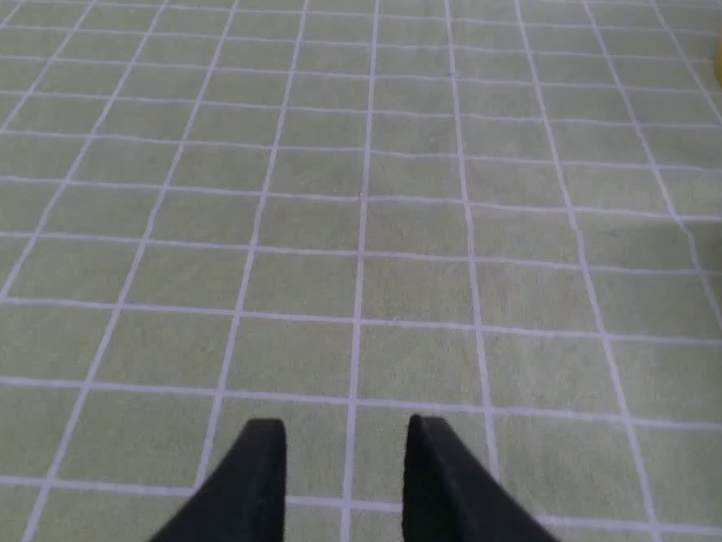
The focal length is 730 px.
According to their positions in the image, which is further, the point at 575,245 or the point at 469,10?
the point at 469,10

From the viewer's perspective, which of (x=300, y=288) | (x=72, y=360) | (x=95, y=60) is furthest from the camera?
(x=95, y=60)

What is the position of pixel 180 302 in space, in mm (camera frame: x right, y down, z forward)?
(-73, 13, 293)

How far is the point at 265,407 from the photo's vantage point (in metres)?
0.258

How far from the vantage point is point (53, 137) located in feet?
1.234

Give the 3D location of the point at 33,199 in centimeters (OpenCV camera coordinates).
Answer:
(-15.4, -3.4, 33.8)

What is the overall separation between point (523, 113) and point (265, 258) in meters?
0.184

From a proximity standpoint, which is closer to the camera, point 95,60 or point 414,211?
point 414,211

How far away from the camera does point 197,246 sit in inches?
12.54

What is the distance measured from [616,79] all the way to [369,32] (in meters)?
0.155

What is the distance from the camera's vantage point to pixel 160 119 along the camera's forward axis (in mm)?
394

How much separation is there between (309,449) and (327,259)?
3.79 inches

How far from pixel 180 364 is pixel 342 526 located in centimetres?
8.7

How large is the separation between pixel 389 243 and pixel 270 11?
0.249 meters

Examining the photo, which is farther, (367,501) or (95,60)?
(95,60)

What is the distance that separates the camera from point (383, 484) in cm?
23.9

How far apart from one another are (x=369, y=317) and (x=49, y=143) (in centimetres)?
20.1

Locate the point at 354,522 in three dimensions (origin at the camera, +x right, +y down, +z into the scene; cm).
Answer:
(-0.2, 7.8, 22.8)

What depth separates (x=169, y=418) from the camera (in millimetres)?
252

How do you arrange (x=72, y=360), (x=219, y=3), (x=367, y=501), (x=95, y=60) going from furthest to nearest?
(x=219, y=3) → (x=95, y=60) → (x=72, y=360) → (x=367, y=501)

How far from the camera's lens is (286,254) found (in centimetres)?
31.8

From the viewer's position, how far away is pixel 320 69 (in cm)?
44.2

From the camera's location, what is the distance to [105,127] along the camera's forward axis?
38.5cm
